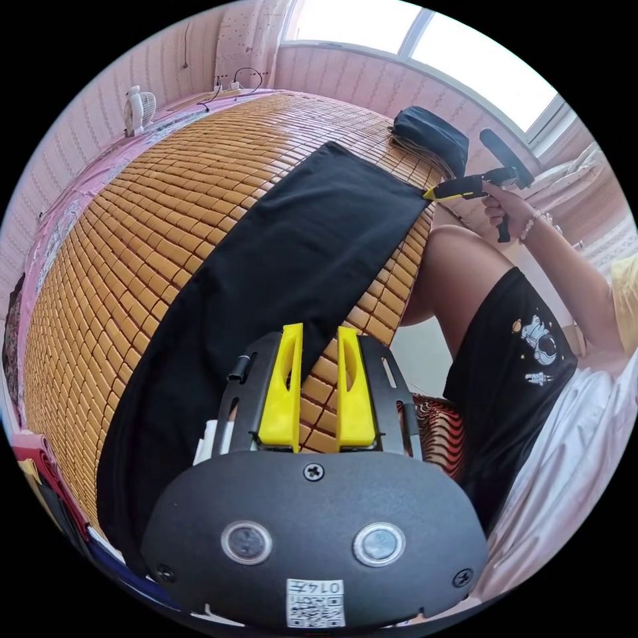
Ranking the spot at (x=447, y=405) and the spot at (x=312, y=411) by depth, the farther comes out as the spot at (x=447, y=405).
As for the spot at (x=374, y=396) and the spot at (x=258, y=274), the farther away is the spot at (x=258, y=274).
From the look of it, the spot at (x=462, y=235) is 24.0 centimeters from the camera.
Between the spot at (x=184, y=285) and the spot at (x=363, y=175), the object deeper in the scene is the spot at (x=363, y=175).
